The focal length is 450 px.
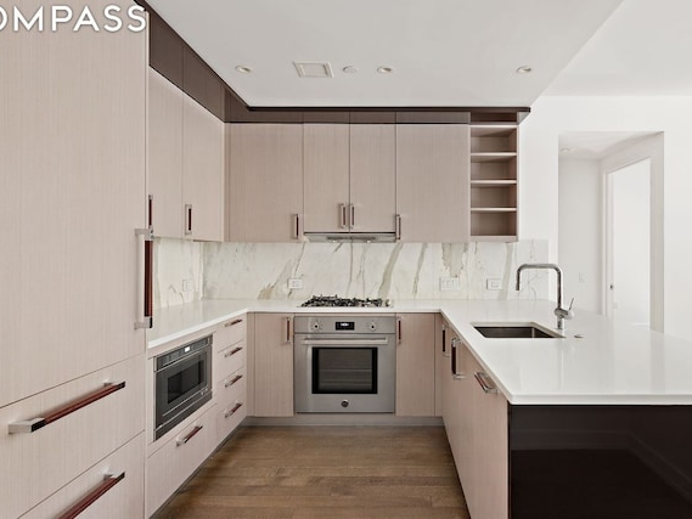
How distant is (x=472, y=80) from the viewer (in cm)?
298

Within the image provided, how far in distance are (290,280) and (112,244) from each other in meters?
2.53

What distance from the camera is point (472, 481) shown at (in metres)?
2.02

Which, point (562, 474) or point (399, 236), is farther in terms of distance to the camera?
point (399, 236)

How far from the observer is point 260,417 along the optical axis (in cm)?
340

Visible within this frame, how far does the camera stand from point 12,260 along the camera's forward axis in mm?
1062

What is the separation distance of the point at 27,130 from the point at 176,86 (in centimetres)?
187

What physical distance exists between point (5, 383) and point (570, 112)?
429 cm

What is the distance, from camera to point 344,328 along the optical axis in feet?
11.0

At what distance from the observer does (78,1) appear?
129cm

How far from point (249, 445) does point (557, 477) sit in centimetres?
222

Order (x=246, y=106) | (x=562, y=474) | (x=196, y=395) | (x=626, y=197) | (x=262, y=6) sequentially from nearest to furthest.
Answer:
(x=562, y=474) < (x=262, y=6) < (x=196, y=395) < (x=246, y=106) < (x=626, y=197)

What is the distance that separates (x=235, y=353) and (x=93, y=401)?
71.3 inches

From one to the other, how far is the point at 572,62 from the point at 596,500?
2.98 metres

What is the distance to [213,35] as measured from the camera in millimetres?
2352

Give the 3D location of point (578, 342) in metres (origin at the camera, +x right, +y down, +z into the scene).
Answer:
(0.98, 0.35, 1.93)

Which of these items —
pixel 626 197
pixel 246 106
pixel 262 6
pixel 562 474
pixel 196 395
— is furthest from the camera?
pixel 626 197

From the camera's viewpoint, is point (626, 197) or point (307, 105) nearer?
point (307, 105)

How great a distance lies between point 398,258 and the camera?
395 centimetres

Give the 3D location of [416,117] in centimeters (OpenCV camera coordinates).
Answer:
(55, -111, 353)

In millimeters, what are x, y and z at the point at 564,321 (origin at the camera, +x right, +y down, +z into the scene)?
(1218, 346, 2539)

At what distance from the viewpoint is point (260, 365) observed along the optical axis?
3353 mm
